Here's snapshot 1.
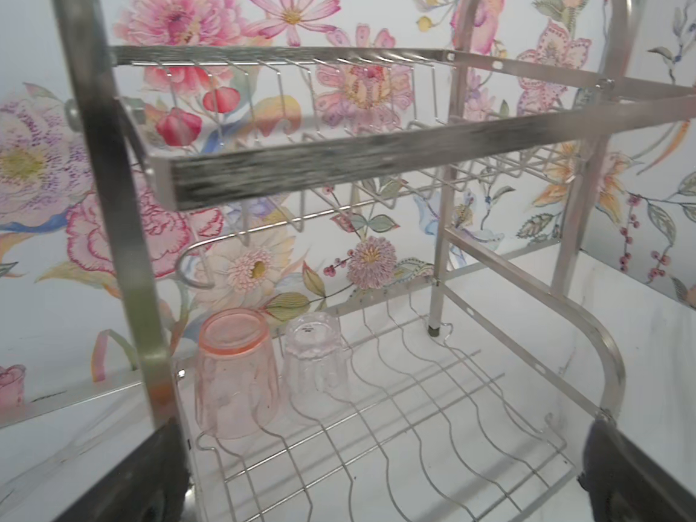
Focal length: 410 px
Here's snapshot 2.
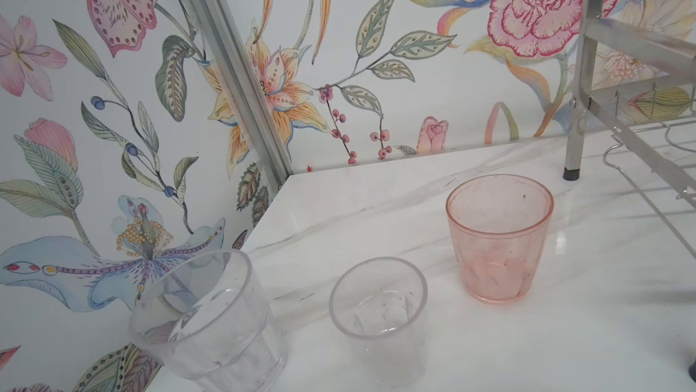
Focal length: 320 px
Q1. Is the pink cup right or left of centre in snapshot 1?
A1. Left

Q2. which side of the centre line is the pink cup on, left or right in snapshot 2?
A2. Right

